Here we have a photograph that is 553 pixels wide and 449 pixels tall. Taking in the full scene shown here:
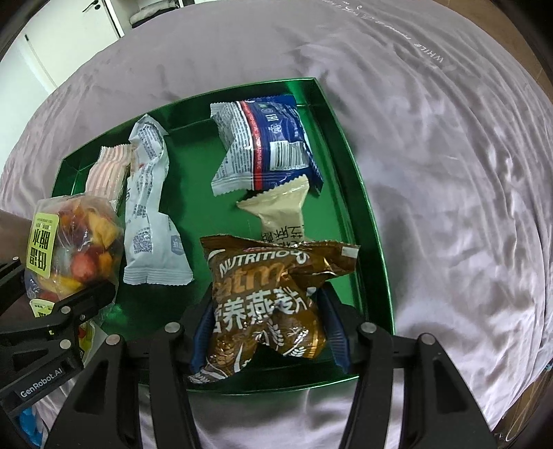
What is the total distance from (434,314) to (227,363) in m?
0.127

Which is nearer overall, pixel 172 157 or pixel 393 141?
pixel 393 141

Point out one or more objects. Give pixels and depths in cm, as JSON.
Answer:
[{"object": "brown oat packet", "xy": [269, 296], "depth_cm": 7.8}, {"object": "beige packet", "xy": [280, 213], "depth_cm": 10.9}, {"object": "wrinkled purple sheet", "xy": [449, 172], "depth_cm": 13.2}, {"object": "blue-and-white packet", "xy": [269, 145], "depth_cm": 11.9}, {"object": "long white packet", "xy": [152, 213], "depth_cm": 11.6}]

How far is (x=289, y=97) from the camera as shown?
0.508ft

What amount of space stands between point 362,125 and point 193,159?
140 mm

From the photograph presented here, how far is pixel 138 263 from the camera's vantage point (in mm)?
100

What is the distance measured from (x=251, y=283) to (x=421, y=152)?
17.2cm

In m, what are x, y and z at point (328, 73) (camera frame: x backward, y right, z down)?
(-0.162, 0.056, -0.156)

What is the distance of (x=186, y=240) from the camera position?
0.140 m

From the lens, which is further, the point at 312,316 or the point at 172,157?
the point at 172,157

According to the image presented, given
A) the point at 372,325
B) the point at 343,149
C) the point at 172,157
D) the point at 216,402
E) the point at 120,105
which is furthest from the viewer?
the point at 120,105

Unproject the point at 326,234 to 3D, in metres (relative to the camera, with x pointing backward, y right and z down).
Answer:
(-0.134, 0.035, 0.002)

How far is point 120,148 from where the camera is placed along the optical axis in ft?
0.510

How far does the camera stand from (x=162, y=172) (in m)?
0.136

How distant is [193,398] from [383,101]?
10.96 inches

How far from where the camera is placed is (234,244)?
0.116m

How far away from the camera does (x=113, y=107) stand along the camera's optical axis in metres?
0.188

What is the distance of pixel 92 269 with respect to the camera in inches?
3.93
